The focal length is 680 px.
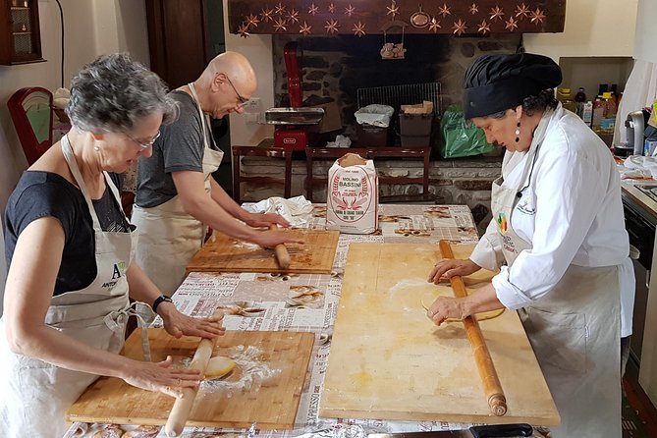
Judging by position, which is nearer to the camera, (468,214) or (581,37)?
(468,214)

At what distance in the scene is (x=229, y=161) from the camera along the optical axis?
5.36 m

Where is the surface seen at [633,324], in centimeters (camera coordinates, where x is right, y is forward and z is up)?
(124, 276, -43)

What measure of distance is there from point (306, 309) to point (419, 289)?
0.99 ft

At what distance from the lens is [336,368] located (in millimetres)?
1383

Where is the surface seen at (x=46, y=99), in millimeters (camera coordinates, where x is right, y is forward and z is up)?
(-1304, 3137, 552)

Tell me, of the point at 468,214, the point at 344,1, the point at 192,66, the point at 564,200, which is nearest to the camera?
the point at 564,200

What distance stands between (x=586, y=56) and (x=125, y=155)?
3281 mm

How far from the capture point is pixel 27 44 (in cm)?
300

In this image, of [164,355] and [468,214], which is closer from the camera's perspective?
[164,355]

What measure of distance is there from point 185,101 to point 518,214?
1.11m

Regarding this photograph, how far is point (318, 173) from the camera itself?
4035 mm

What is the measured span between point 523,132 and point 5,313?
1.16m

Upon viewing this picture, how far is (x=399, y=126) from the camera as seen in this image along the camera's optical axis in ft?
13.5

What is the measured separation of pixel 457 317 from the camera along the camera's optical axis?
1.52 metres

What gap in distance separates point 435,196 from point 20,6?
2372mm

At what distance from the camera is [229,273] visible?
2.00m

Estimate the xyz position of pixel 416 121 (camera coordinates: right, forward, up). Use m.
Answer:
(0.51, 3.93, 0.57)

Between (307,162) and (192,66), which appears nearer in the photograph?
(307,162)

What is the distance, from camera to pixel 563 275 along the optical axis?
5.22 ft

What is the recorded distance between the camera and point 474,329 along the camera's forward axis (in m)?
1.46

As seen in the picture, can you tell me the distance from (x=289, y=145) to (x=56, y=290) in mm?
2695

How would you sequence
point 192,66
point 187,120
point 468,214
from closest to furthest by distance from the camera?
point 187,120
point 468,214
point 192,66
